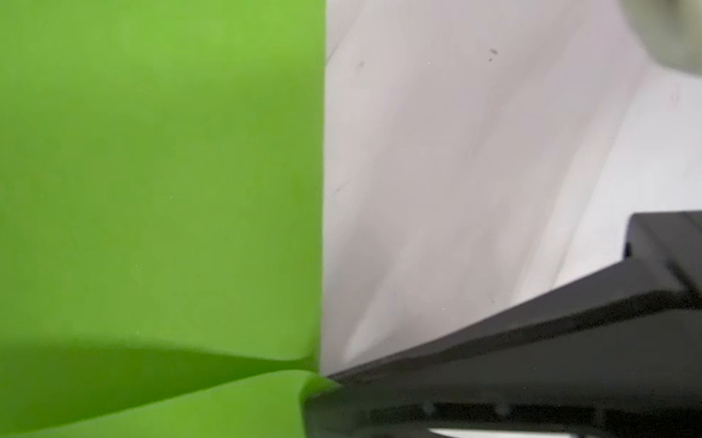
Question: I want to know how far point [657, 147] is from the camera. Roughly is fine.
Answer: Roughly 26 cm.

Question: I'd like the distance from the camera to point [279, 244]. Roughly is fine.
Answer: Roughly 12 cm.

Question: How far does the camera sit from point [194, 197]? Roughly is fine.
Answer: Roughly 10 cm.

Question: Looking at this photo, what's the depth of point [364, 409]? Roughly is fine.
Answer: Roughly 11 cm.

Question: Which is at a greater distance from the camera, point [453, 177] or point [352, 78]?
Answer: Point [453, 177].

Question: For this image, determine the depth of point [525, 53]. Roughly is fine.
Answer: Roughly 19 cm.

